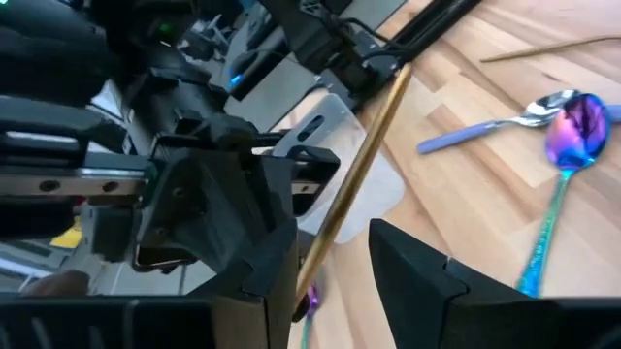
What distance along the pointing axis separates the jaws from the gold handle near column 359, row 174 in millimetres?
24 millimeters
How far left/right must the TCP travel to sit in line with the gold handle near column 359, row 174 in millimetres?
Right: 10 millimeters
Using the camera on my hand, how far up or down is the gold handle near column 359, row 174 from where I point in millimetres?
Up: 11 millimeters
